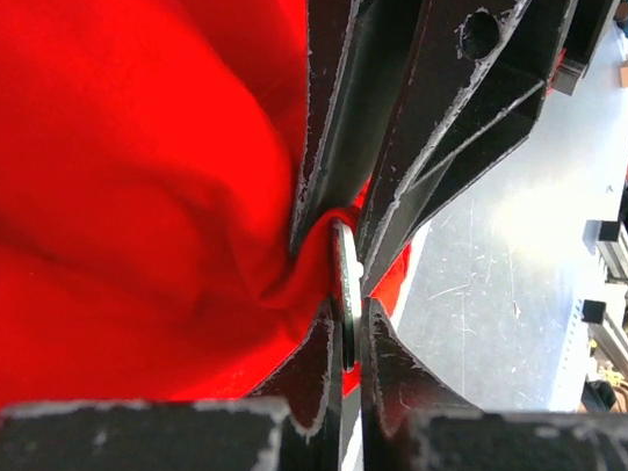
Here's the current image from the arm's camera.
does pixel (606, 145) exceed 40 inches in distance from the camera no
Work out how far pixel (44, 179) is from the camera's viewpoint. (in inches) 5.4 inches
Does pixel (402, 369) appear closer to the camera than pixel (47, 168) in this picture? yes
